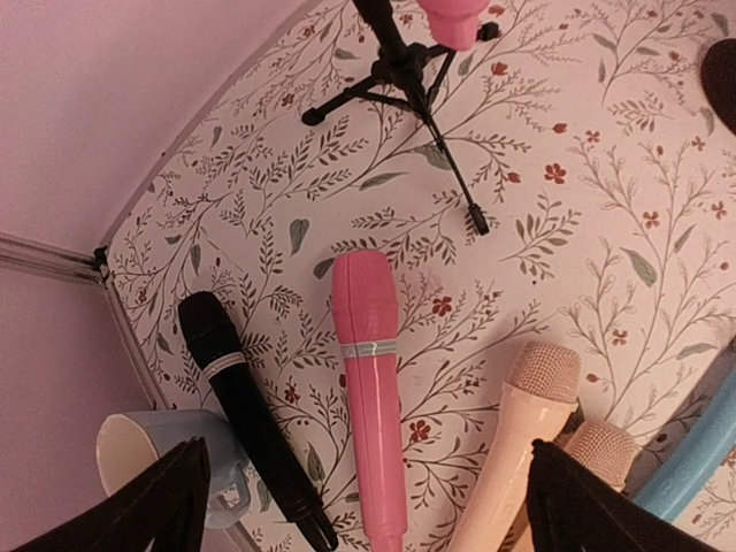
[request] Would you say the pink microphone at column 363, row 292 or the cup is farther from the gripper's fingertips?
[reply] the cup
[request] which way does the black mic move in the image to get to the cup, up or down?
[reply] down
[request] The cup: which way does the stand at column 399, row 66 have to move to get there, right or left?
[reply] left
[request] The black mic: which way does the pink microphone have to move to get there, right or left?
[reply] left
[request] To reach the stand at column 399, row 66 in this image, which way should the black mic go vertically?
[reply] up
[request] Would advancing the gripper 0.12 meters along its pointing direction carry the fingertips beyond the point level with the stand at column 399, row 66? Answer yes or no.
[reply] no
